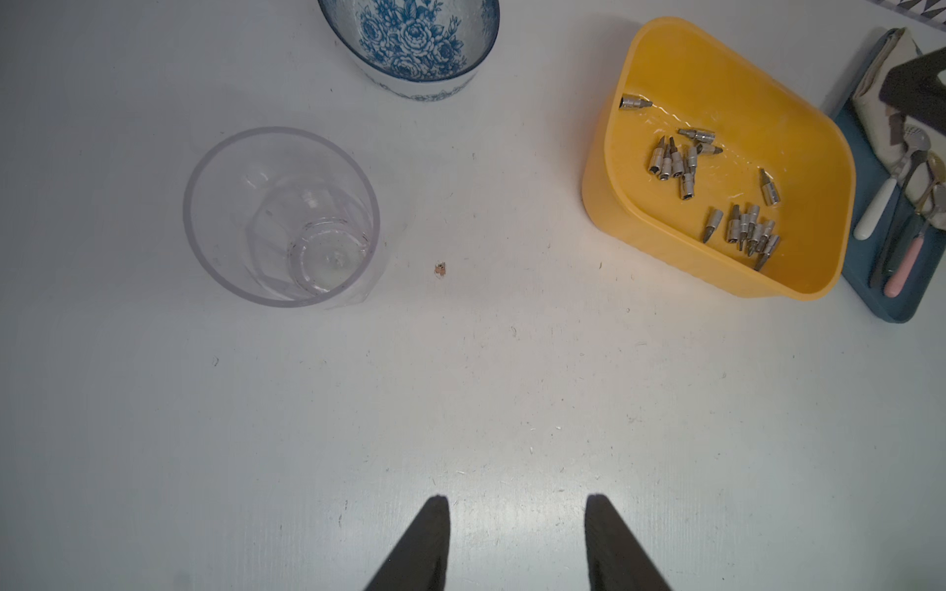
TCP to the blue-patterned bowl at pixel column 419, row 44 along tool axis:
26.2 centimetres.
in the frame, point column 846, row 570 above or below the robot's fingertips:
Below.
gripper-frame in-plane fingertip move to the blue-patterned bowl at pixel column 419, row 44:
Left 5.5 centimetres; up 14.4 centimetres.
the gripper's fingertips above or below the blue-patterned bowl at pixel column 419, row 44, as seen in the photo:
Below.
